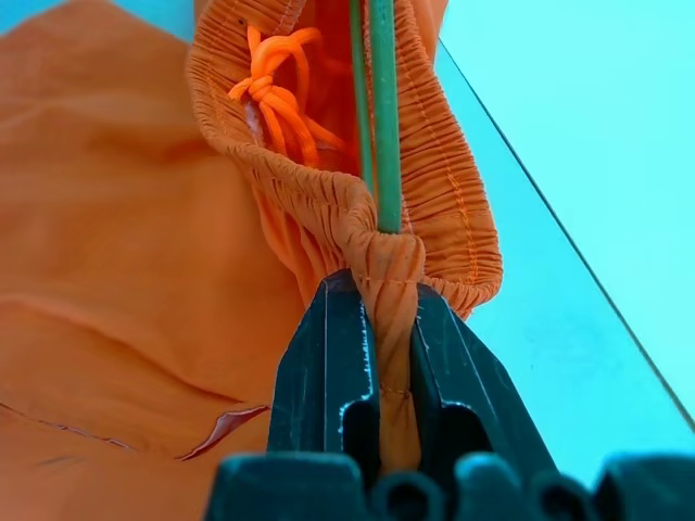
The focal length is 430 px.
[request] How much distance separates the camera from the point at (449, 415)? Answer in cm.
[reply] 6.0
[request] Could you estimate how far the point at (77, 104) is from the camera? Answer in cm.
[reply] 19.7
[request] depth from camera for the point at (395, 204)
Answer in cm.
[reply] 8.2
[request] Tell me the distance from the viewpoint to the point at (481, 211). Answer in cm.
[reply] 13.3
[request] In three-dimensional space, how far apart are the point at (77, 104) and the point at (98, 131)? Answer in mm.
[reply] 17
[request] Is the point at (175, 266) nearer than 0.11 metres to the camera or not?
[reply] no
